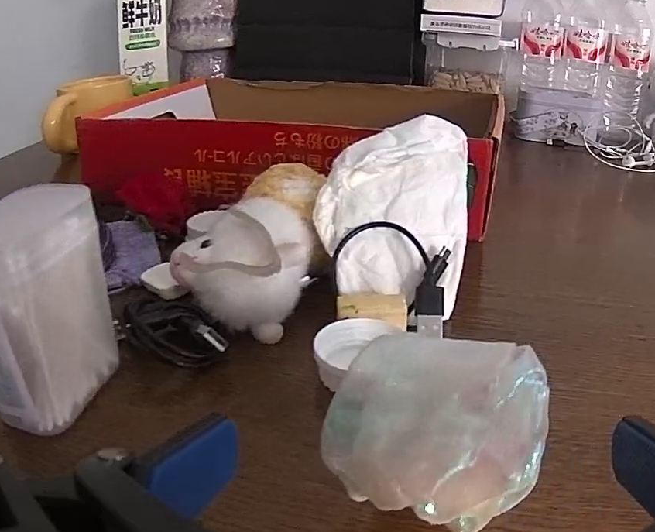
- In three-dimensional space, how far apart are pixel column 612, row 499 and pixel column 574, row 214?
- 304 mm
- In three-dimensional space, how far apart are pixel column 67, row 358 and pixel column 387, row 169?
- 178 mm
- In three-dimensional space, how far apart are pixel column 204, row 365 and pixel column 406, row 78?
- 562 mm
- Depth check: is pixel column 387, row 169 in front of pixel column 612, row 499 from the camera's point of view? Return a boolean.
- false
